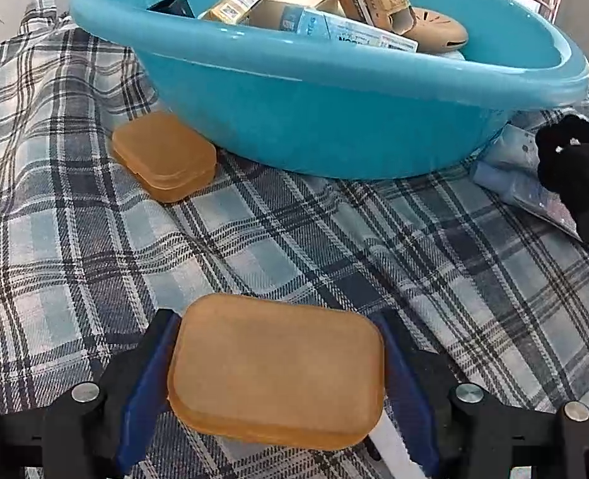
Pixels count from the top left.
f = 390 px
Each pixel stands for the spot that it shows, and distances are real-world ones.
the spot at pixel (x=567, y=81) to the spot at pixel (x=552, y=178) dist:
2.2 in
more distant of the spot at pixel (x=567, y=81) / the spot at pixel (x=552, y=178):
the spot at pixel (x=552, y=178)
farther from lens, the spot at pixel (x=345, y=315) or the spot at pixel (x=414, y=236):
the spot at pixel (x=414, y=236)
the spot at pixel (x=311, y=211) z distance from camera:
7.9 in
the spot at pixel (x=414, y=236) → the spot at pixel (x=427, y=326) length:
1.9 in
